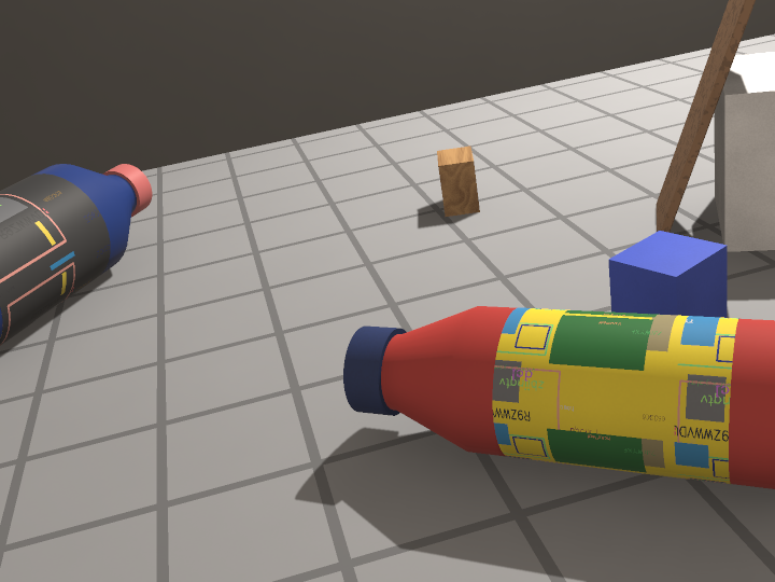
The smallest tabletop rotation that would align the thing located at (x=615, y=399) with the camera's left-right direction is 24°.
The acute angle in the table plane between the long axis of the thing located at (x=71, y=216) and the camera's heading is 25°.
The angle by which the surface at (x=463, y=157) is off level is 2°.
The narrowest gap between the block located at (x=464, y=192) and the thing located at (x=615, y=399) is 19 cm.
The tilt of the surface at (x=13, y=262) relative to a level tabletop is 70°.
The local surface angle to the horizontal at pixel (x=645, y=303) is 90°.
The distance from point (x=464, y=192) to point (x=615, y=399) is 26 cm.
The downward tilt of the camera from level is 25°.
